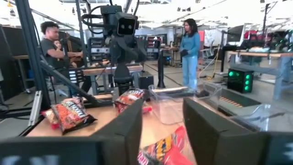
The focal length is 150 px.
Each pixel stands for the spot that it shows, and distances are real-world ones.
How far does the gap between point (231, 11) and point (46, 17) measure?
5.325 metres

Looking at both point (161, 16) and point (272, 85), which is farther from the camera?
point (161, 16)

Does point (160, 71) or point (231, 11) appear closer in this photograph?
point (160, 71)

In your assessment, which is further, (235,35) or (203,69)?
(203,69)

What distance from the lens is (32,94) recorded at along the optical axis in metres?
3.494

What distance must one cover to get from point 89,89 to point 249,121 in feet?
7.165

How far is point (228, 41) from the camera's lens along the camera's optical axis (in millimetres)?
3706

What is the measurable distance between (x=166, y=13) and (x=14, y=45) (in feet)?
13.990

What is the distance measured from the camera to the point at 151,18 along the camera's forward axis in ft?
16.130

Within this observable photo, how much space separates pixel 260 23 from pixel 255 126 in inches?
199.00

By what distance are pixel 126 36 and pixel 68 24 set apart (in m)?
4.958

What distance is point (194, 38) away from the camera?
2.849 metres

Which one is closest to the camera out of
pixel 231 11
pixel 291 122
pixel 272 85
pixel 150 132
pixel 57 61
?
pixel 291 122

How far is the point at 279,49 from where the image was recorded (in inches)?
118.50

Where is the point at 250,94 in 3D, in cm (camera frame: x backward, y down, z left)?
(-297.6, 26.6, -211.6)

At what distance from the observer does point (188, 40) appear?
290.1 cm

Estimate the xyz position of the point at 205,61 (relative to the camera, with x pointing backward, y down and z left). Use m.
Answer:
(-5.174, -0.697, -2.097)

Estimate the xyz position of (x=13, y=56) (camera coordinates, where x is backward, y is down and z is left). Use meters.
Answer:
(-3.370, -0.561, 3.049)

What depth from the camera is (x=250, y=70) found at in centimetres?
303.3

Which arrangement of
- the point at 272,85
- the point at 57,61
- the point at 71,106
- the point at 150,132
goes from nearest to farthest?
the point at 150,132
the point at 71,106
the point at 57,61
the point at 272,85

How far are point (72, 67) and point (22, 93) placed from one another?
251.9 centimetres

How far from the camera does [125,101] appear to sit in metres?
0.613

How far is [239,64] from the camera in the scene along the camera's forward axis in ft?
11.251
